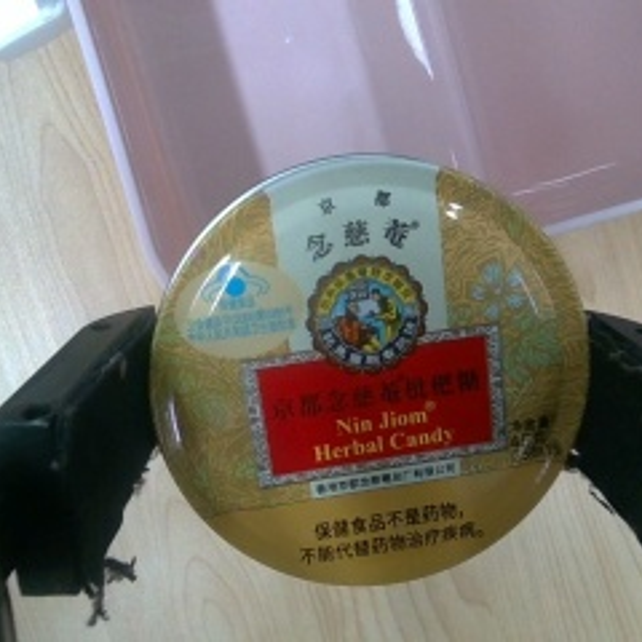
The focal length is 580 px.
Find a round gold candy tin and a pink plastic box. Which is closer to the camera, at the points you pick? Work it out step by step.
Round gold candy tin: at (370, 351), depth ≈ 8.2 cm
Pink plastic box: at (581, 100), depth ≈ 19.7 cm
Depths: 8.2 < 19.7
Closer to the camera: round gold candy tin
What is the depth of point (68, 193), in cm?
25.1
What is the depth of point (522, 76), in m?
0.227
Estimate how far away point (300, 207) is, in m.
0.078
